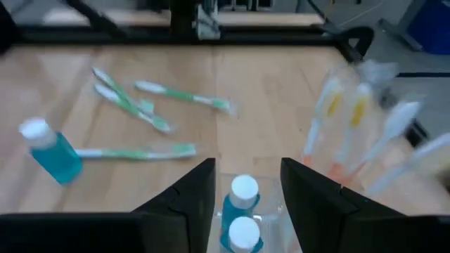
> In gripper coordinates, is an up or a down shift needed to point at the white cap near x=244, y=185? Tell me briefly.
Move the gripper down.
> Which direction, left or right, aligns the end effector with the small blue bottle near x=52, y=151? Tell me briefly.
I'm going with left.
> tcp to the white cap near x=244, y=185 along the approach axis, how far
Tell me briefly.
I'd say 6.6 cm.
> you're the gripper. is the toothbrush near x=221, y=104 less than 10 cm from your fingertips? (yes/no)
No
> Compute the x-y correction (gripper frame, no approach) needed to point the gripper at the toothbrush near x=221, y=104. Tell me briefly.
It's 2.1 cm left and 4.2 cm down.
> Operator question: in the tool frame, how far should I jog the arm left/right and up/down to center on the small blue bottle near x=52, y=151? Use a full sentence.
It's 19.8 cm left and 5.3 cm down in the gripper's frame.
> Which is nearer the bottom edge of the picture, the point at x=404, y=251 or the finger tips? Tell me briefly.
The point at x=404, y=251 is nearer the bottom of the picture than the finger tips.
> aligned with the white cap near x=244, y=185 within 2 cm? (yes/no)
No
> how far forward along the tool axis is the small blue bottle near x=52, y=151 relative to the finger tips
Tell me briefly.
Looks like 12.1 cm.
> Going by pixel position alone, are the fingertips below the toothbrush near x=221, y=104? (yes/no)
Yes.
